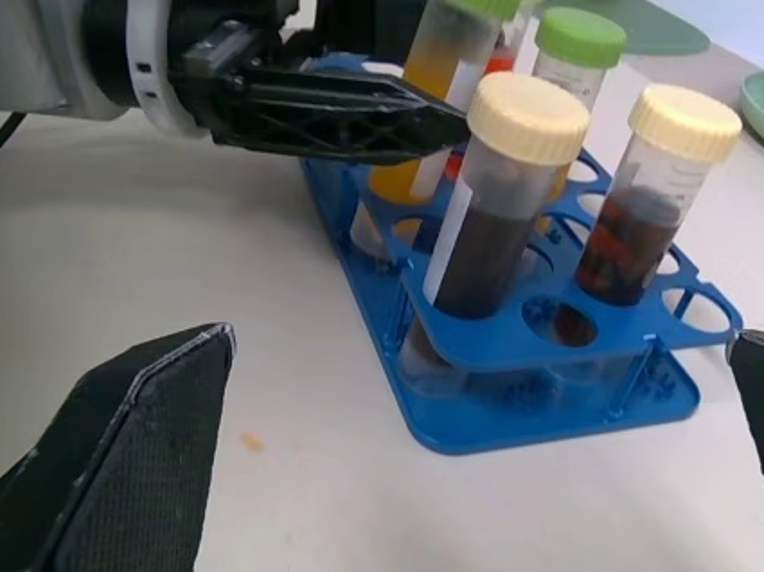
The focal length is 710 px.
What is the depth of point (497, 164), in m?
0.20
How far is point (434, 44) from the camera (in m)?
0.24
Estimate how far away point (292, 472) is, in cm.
22.5
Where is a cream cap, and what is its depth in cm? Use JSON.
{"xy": [524, 117], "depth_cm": 18.9}
